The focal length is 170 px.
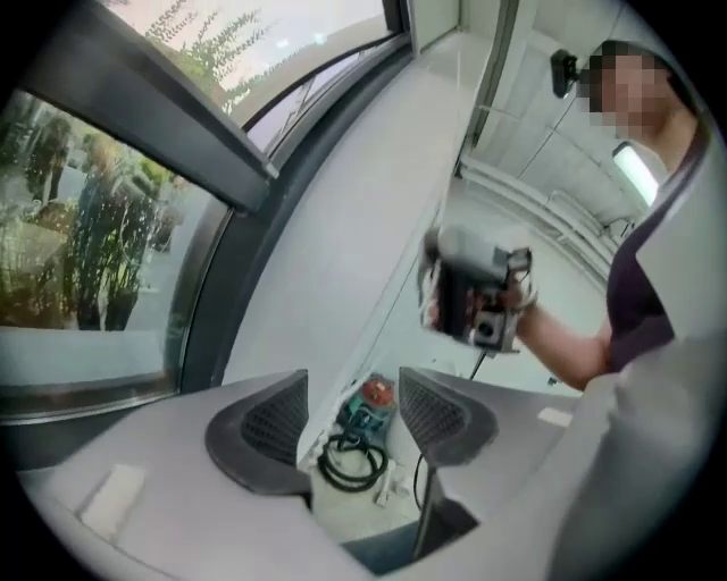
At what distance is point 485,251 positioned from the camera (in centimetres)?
11.2

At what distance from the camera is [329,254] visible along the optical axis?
0.934 ft

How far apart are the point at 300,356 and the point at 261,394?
23.8 centimetres

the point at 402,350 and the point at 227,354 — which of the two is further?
the point at 402,350

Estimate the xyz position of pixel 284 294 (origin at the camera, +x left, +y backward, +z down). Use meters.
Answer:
(0.135, -0.298, 0.013)

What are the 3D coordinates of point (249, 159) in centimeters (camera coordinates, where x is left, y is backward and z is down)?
(18.1, -21.6, -21.3)

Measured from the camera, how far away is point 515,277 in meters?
0.146

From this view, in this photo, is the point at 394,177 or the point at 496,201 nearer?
the point at 394,177

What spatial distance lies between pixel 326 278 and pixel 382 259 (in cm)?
9.6

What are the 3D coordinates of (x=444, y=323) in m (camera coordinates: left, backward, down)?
(-0.095, -0.177, 0.041)

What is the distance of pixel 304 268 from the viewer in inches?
11.56

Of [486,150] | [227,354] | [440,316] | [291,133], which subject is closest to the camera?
[440,316]

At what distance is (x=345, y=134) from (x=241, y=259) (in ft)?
1.149

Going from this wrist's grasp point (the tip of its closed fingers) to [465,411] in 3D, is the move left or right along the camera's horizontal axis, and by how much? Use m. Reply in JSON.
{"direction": "right", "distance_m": 0.028}

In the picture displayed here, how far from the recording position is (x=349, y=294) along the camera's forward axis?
26.9 centimetres

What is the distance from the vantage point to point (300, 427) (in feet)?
0.292

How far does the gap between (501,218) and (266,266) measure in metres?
2.375

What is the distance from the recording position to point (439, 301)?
0.168 m

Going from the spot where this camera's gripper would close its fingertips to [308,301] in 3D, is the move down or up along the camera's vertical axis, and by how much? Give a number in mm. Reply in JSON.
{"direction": "up", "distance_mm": 30}

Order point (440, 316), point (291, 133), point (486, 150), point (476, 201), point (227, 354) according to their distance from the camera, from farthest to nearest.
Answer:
point (476, 201) > point (486, 150) > point (227, 354) > point (291, 133) > point (440, 316)

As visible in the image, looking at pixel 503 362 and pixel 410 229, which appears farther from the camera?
pixel 503 362

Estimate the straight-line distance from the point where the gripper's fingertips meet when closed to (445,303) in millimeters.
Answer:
112

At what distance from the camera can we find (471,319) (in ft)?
0.576

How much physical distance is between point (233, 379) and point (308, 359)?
0.220 meters

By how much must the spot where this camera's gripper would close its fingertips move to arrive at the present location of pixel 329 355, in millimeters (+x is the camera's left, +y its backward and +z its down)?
(55, -156, 58)

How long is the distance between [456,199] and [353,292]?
6.913 ft

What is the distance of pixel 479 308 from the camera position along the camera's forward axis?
17.0cm
